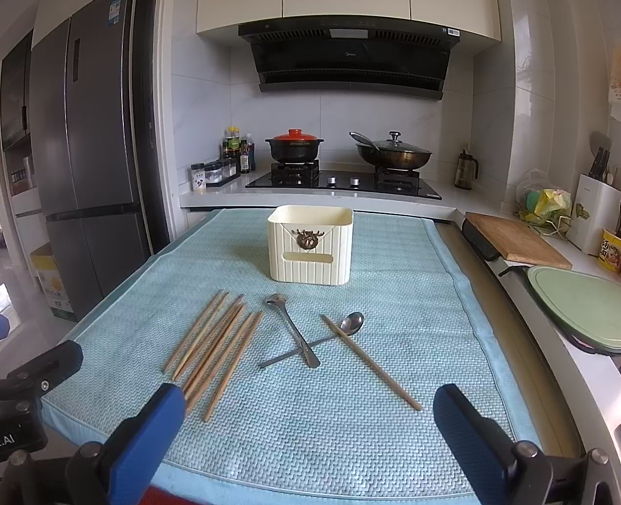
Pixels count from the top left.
<question>Need the closer of pixel (x=104, y=371) and pixel (x=441, y=101) to the camera. Return JSON.</question>
<answer>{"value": "pixel (x=104, y=371)"}</answer>
<question>nearer the camera? pixel (x=283, y=94) or pixel (x=409, y=288)
Return JSON.</question>
<answer>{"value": "pixel (x=409, y=288)"}</answer>
<question>Depth estimate for pixel (x=461, y=129), please. Measure in feet. Return JSON.</question>
<answer>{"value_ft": 4.4}</answer>
<question>Distance of pixel (x=67, y=250) relative to pixel (x=441, y=101)? Measure in feet. Return JSON.</question>
<answer>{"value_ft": 7.0}</answer>
<question>depth from camera for pixel (x=344, y=174)
Measure in feet. Return JSON.</question>
<answer>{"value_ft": 4.6}</answer>
<question>How far away from the viewer does pixel (x=67, y=250) sit? Measure in feet. Return JSON.</question>
<answer>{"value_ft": 4.2}</answer>
